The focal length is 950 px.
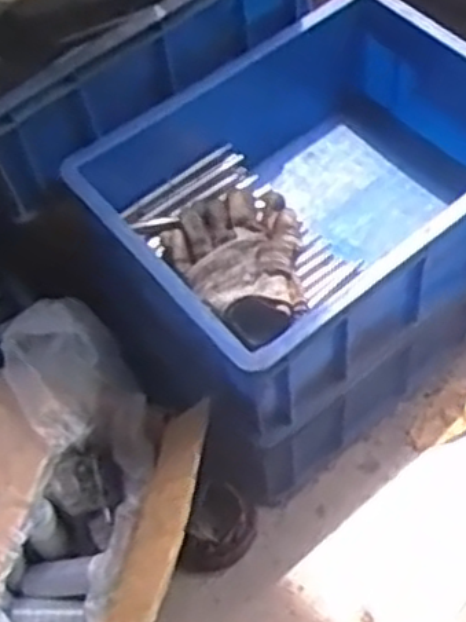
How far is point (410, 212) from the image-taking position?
997 mm

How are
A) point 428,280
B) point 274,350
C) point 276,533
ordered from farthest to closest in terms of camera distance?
1. point 276,533
2. point 428,280
3. point 274,350

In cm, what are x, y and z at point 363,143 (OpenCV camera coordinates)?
(14.5, -18.6, 104.1)

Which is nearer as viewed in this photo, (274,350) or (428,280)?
(274,350)

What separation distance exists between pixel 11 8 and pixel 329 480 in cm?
55.8

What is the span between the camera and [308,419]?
34.79 inches

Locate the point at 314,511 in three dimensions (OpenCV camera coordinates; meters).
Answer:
(0.082, 0.201, 0.965)

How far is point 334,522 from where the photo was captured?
0.954 m

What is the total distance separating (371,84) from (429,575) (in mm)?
520

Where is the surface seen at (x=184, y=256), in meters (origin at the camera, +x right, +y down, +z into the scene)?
(-0.045, -0.052, 0.893)

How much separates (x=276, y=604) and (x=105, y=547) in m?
0.174

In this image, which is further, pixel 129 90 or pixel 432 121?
pixel 432 121

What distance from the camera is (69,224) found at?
0.992 metres

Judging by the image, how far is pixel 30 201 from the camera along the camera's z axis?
2.976 ft

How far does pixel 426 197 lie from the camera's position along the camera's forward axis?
3.294ft

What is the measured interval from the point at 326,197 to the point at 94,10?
30.8cm

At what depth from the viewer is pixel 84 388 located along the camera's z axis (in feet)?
3.040

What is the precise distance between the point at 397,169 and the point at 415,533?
14.94 inches

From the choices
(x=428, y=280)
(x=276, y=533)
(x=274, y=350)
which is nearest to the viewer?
(x=274, y=350)

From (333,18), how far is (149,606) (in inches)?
23.76

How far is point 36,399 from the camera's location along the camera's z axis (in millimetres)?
916

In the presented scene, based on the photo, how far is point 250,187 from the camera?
0.967 m

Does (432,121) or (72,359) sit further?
(432,121)
